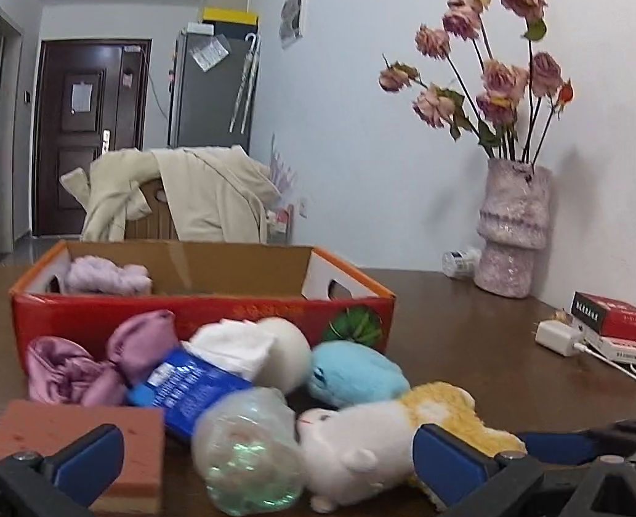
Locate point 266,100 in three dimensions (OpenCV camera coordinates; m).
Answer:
(-0.296, -0.979, 2.722)

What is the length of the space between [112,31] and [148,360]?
4798 millimetres

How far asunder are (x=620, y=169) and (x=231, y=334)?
0.685 metres

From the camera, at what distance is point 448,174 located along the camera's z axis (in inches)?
43.32

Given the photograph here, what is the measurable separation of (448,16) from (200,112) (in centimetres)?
261.0

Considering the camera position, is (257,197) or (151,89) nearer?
(257,197)

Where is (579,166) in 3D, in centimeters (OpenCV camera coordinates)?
(47.0, -17.6, 72.0)

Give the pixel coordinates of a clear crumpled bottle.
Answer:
(250,449)

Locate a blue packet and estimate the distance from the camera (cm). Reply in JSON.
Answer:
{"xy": [181, 387], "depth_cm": 27.8}

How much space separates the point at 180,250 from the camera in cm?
55.9

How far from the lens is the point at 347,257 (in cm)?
163.0

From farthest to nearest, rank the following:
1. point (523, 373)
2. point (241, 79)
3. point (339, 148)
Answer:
point (241, 79)
point (339, 148)
point (523, 373)

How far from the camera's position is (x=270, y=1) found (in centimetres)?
270.4

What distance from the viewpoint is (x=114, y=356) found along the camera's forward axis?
0.290 meters

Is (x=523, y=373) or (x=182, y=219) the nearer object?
(x=523, y=373)

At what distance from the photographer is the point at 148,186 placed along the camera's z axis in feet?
3.873

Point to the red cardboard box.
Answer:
[203,297]

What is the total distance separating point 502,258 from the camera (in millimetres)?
777

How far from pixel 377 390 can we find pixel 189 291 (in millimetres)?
322

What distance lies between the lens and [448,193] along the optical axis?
1.101 metres

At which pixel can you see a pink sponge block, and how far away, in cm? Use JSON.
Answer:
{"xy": [48, 424], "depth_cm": 21.1}
